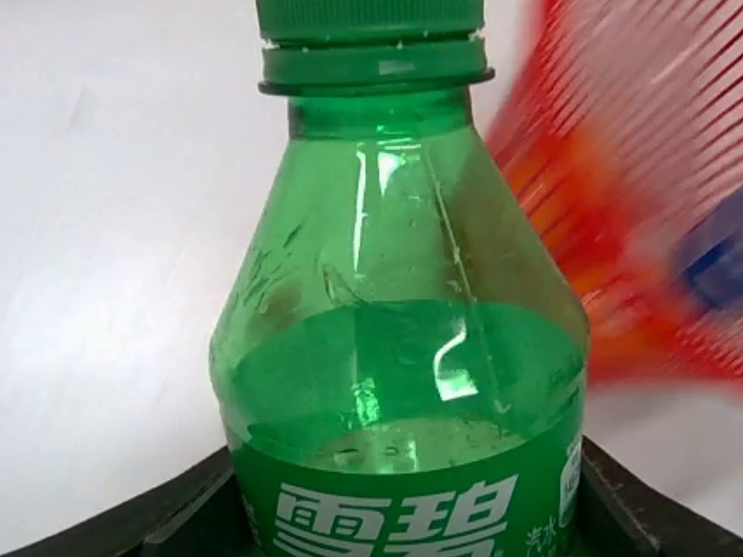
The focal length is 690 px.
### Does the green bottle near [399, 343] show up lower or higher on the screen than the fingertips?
higher

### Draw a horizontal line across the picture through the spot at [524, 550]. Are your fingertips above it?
yes

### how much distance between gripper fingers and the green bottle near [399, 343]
about 0.072 meters

